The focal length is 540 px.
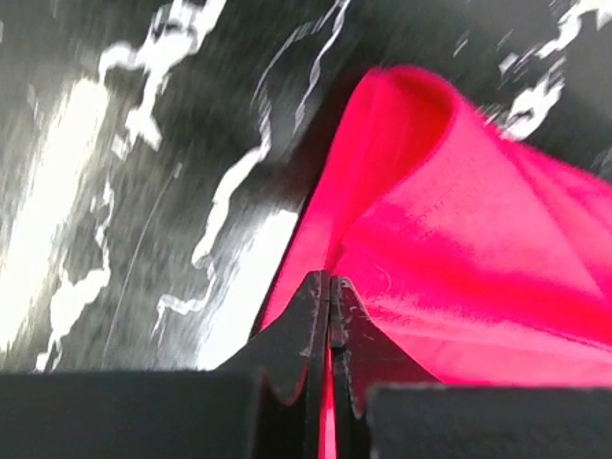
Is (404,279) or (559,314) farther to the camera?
(559,314)

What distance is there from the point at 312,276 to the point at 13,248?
0.12m

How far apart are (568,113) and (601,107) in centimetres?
1.7

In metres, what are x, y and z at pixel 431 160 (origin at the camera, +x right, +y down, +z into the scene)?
(0.049, -0.027, 0.208)

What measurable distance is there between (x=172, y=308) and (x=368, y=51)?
123mm

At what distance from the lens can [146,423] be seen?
0.109 ft

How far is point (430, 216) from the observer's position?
21.3 cm

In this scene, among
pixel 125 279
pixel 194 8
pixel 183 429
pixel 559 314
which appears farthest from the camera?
pixel 559 314

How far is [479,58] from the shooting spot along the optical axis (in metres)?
0.20

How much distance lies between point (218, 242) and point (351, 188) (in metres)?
0.06

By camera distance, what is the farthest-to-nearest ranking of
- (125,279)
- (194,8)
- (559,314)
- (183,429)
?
(559,314) → (125,279) → (194,8) → (183,429)

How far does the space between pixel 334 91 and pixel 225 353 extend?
0.11 metres

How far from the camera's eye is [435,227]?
214 mm

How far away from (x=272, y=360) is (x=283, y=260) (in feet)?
0.42

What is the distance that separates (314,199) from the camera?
20.6 cm

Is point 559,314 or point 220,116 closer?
point 220,116

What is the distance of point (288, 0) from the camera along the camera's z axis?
0.604 ft

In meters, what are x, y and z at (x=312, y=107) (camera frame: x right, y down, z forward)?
(0.002, -0.045, 0.198)

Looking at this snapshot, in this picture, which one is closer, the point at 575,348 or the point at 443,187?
the point at 443,187

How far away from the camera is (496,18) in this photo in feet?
0.66

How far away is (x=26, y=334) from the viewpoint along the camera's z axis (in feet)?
0.66

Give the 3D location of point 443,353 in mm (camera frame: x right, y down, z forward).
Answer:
(62, 56, 238)

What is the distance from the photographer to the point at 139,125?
0.19 meters
